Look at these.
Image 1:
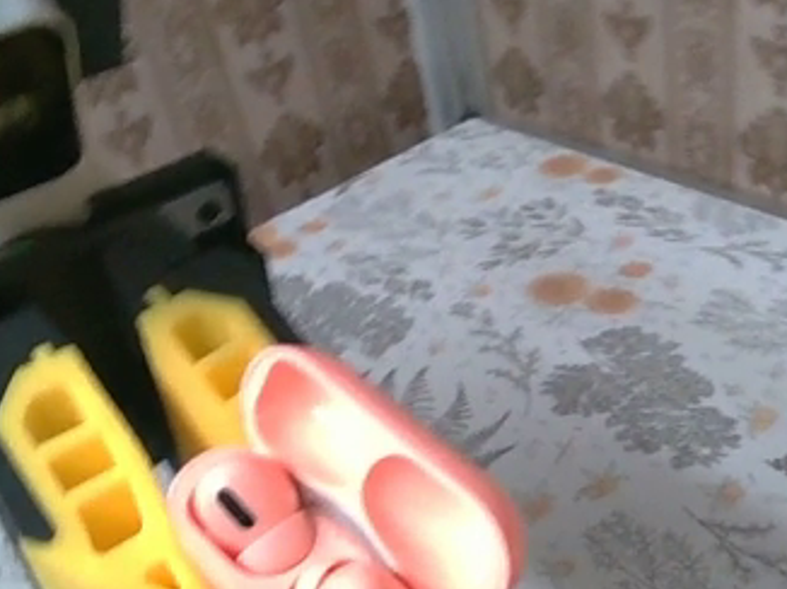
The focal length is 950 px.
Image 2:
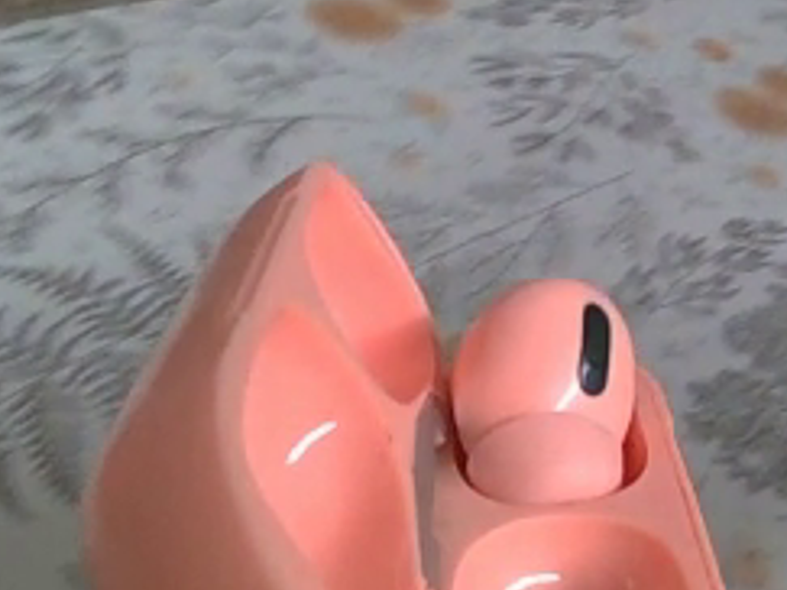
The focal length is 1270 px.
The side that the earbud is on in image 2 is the right.
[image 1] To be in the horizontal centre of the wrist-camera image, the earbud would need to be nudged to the right.
